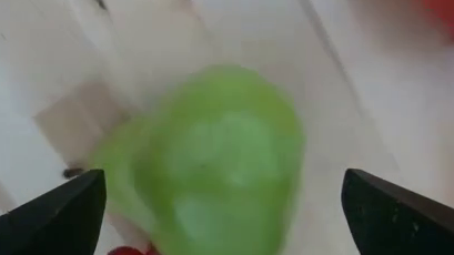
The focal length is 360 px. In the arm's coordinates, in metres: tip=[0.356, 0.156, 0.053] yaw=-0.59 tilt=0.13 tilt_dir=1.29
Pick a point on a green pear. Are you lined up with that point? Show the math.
Green pear: pixel (204, 183)
Spot straight below the gripper: (224, 184)
Offset right in the picture ≈ -0.006 m
Offset up in the picture ≈ 0.001 m
Picture right, in the arm's axes = (cos(yaw), sin(yaw)) = (cos(-0.59), sin(-0.59)) = (0.831, -0.556)
Picture up, in the arm's axes = (-sin(yaw), cos(yaw)) = (0.556, 0.831)
Move = offset right * picture right + offset up * picture up = -0.006 * (0.831, -0.556) + 0.001 * (0.556, 0.831) = (-0.004, 0.004) m
Goal = tip + move = (0.356, 0.156) + (-0.004, 0.004) = (0.352, 0.160) m
Length of the move = sqrt((-0.004)^2 + 0.004^2) = 0.006 m
Lined up (within 0.02 m)? 0.006 < 0.02, so yes
